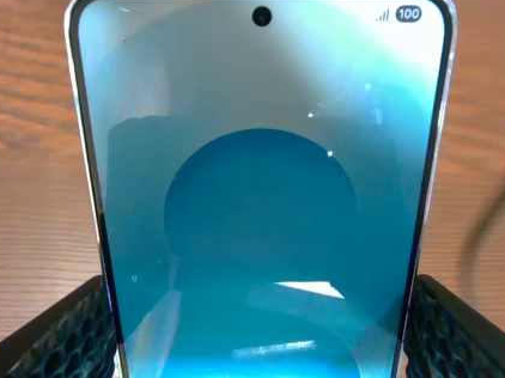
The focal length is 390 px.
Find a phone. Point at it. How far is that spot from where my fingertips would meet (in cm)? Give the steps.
Where the fingertips would meet: pixel (249, 300), depth ≈ 9.5 cm
Phone: pixel (262, 85), depth ≈ 7.6 cm
Forward = object depth - fingertip depth = 7.6 - 9.5 = -1.9 cm
Right of the fingertips ≈ 0.3 cm
Down from the fingertips ≈ -4.9 cm
Total distance = sqrt(forward^2 + right^2 + down^2) = sqrt((-1.9)^2 + 0.3^2 + (-4.9)^2) = 5.3 cm
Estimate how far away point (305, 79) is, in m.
0.076
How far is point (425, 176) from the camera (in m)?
0.082
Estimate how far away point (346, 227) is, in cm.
8.5
